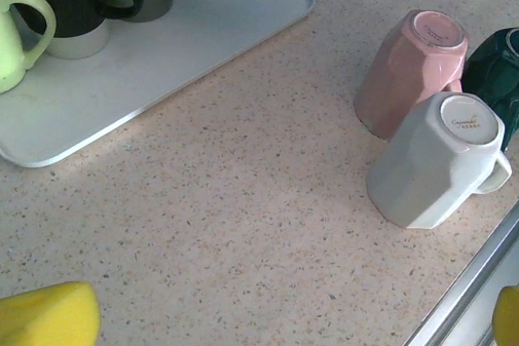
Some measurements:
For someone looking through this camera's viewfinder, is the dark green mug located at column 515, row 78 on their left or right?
right
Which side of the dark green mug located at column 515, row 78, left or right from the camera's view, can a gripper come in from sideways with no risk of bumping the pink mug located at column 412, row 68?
right
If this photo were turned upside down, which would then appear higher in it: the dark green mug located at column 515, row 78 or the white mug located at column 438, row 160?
the white mug
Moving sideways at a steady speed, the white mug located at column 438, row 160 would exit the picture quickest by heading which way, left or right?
right
